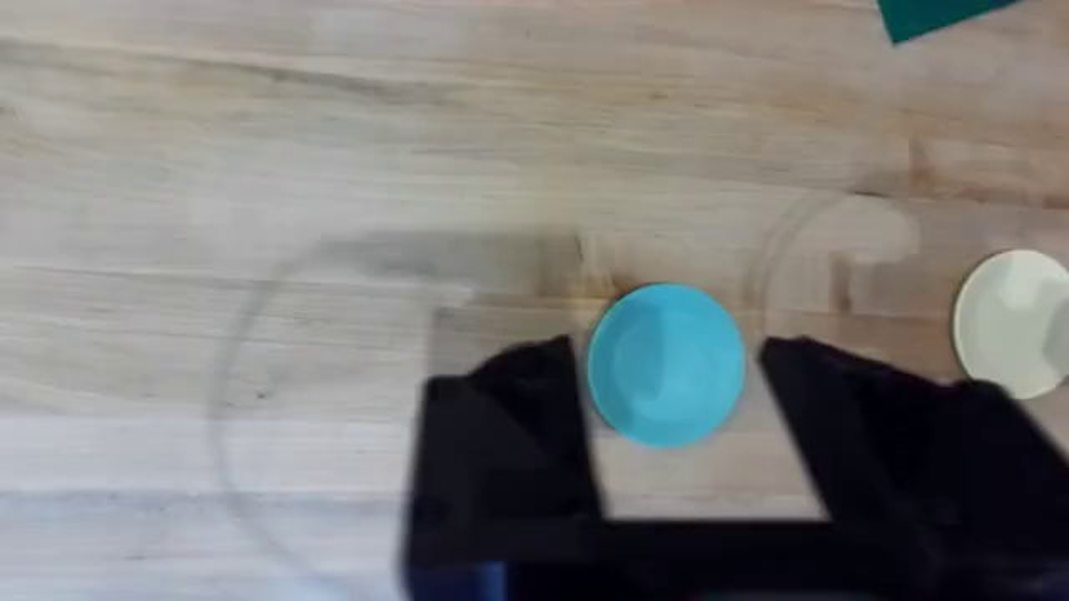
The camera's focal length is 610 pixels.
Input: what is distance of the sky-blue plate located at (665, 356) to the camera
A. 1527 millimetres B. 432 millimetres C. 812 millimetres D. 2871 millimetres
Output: B. 432 millimetres
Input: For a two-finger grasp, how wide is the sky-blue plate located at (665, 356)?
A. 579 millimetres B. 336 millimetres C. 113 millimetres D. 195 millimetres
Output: C. 113 millimetres
